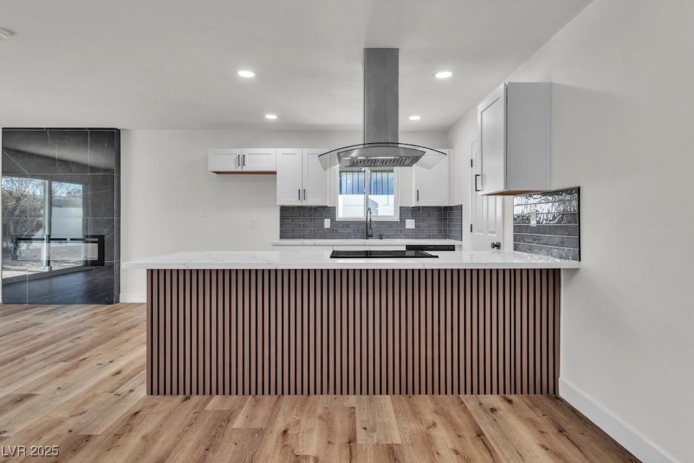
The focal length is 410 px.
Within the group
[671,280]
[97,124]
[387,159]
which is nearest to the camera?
[671,280]

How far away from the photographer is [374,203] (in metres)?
5.30

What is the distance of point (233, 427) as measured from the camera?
215cm

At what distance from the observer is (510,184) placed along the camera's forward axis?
257 cm

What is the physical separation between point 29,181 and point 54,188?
33 centimetres

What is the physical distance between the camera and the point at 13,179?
207 inches

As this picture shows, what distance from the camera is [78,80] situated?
3472 millimetres

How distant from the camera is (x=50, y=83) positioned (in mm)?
3561

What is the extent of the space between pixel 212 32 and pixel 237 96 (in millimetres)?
1311

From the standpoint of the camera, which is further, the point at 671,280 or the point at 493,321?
the point at 493,321

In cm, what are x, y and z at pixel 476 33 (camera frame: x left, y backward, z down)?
(-84, -262, -128)

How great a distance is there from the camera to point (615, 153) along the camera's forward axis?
2020 mm

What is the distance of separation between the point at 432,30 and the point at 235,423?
2608 millimetres

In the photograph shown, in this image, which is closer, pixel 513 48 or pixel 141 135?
pixel 513 48

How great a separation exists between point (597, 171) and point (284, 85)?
8.37 ft

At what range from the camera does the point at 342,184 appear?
5203mm

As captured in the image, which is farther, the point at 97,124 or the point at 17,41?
the point at 97,124

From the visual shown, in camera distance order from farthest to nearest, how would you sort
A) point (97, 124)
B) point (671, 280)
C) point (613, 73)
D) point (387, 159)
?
point (97, 124) > point (387, 159) > point (613, 73) > point (671, 280)

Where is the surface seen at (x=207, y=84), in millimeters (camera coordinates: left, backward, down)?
(1221, -3555, -1290)

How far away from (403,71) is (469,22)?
0.81 metres

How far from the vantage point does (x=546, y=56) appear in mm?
2721

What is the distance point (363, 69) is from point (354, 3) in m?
0.73

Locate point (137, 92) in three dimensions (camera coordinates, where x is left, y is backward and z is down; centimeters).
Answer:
(196, -379, -130)
